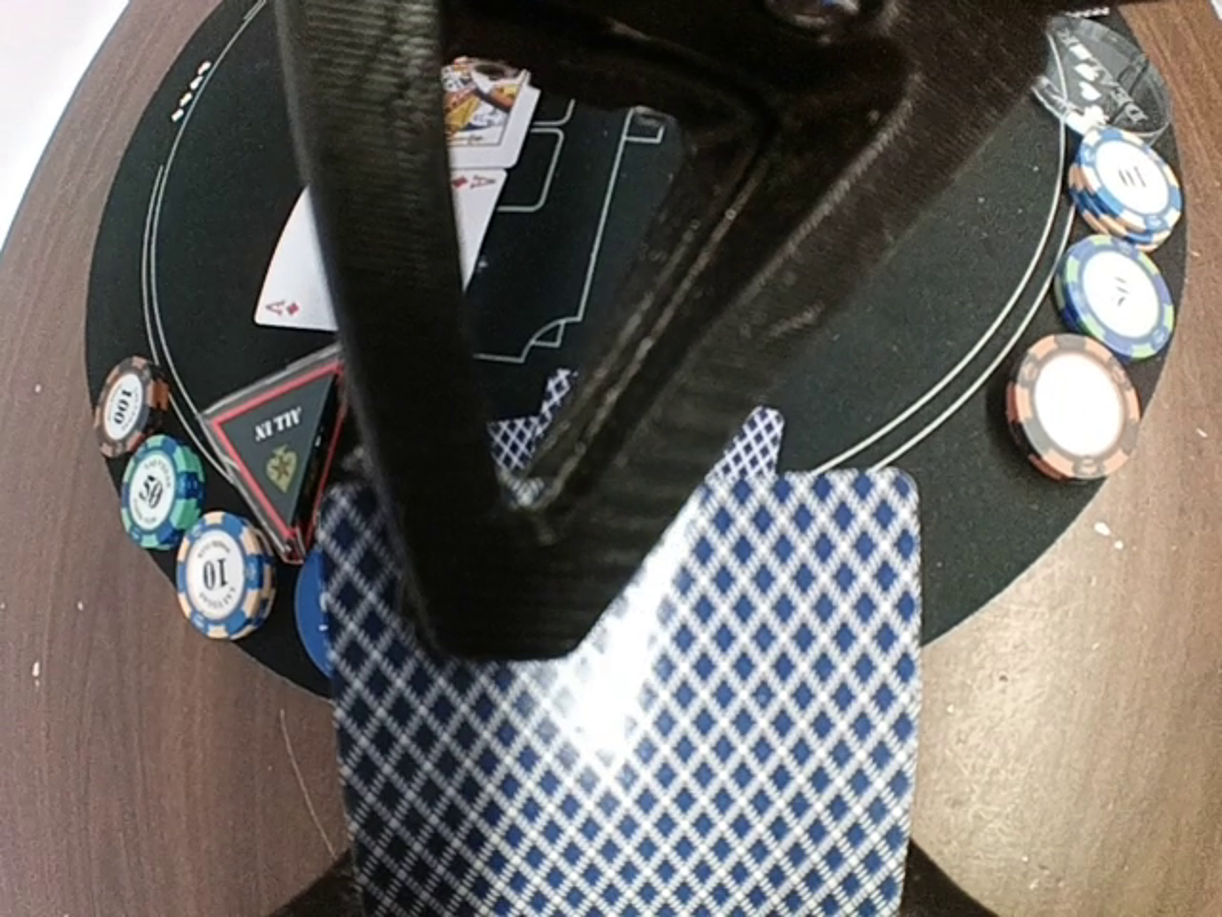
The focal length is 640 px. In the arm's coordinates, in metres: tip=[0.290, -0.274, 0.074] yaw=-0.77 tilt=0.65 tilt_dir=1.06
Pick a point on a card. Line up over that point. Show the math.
Card: at (489, 96)
Going straight down, the gripper lands at: (634, 811)
Error right in the image: about -0.063 m
Error up in the image: about 0.204 m
Image right, in the arm's axes = (cos(yaw), sin(yaw)) = (cos(-0.77), sin(-0.77)) = (0.718, -0.696)
Image up, in the arm's axes = (-sin(yaw), cos(yaw)) = (0.696, 0.718)
Move = error right * image right + error up * image up = -0.063 * (0.718, -0.696) + 0.204 * (0.696, 0.718) = (0.097, 0.190) m
New position = tip + move = (0.290, -0.274) + (0.097, 0.190) = (0.387, -0.084) m
Distance to move = sqrt(0.097^2 + 0.190^2) = 0.213 m
Lined up before moving (within 0.02 m)? 0.213 >= 0.02, so no
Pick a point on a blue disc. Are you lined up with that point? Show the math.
Blue disc: at (308, 616)
Going straight down, the gripper lands at: (634, 811)
Error right in the image: about -0.108 m
Error up in the image: about 0.027 m
Image right, in the arm's axes = (cos(yaw), sin(yaw)) = (cos(-0.77), sin(-0.77)) = (0.718, -0.696)
Image up, in the arm's axes = (-sin(yaw), cos(yaw)) = (0.696, 0.718)
Move = error right * image right + error up * image up = -0.108 * (0.718, -0.696) + 0.027 * (0.696, 0.718) = (-0.059, 0.095) m
New position = tip + move = (0.290, -0.274) + (-0.059, 0.095) = (0.231, -0.179) m
Distance to move = sqrt((-0.059)^2 + 0.095^2) = 0.112 m
Lined up (within 0.02 m)? 0.112 >= 0.02, so no
